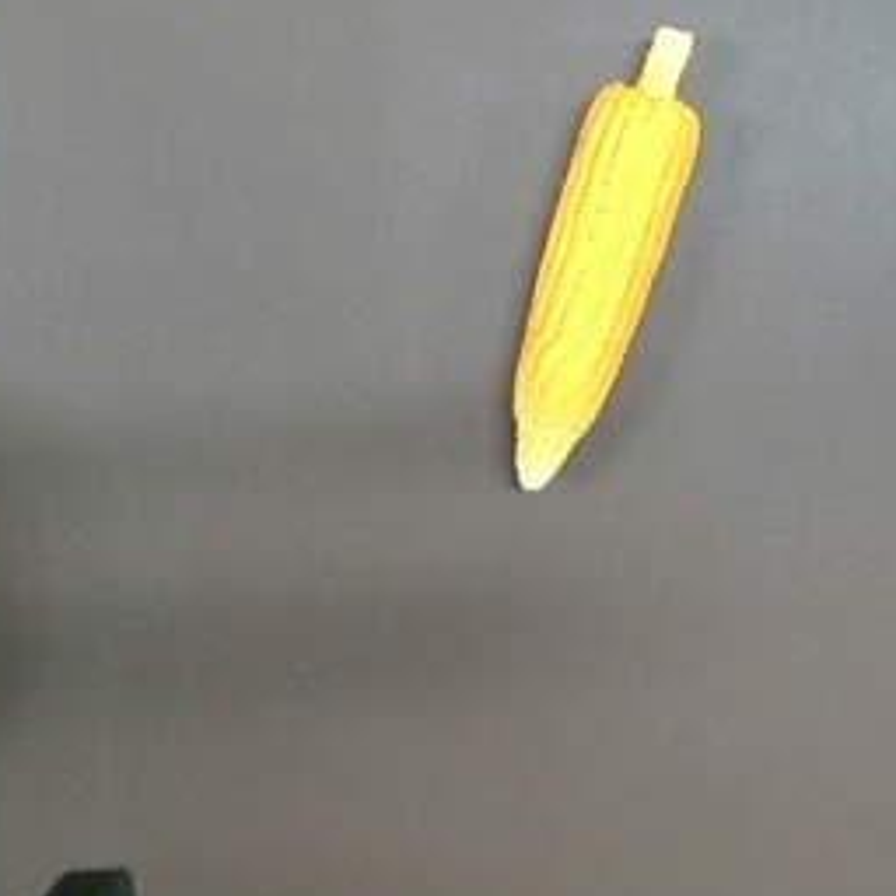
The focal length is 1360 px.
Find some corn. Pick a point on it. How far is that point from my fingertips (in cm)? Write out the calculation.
Where the fingertips would meet: pixel (541, 880), depth ~ 16.4 cm
Corn: pixel (635, 145), depth ~ 57.9 cm
Forward = object depth - fingertip depth = 57.9 - 16.4 = 41.5 cm
Right of the fingertips ~ 1.3 cm
Down from the fingertips ~ -16.3 cm
Distance = sqrt(forward**2 + right**2 + down**2) = sqrt(41.5**2 + 1.3**2 + (-16.3)**2) = 44.6 cm
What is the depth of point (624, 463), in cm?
63.1
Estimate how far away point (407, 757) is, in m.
0.647
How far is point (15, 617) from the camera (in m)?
0.639
